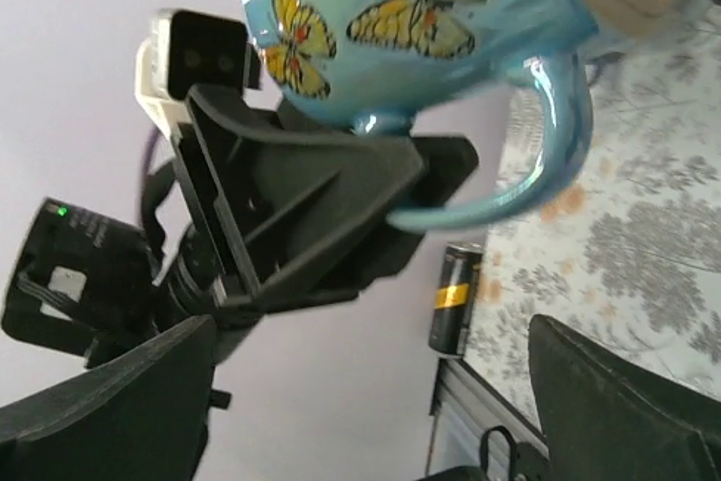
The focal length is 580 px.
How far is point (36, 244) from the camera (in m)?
0.256
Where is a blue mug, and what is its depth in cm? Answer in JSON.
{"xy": [391, 3], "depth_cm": 15.4}
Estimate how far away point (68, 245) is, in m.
0.262
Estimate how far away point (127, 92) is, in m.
0.636
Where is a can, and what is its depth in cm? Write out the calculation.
Position in the image: (456, 292)
Edges: (444, 355), (466, 243)
Size in the image = √((466 - 444)² + (355 - 243)²) = 114 px
True size ≈ 14.9 cm
Distance = focal length · true size / size in the image = 580 · 14.9 / 114 = 75.8 cm
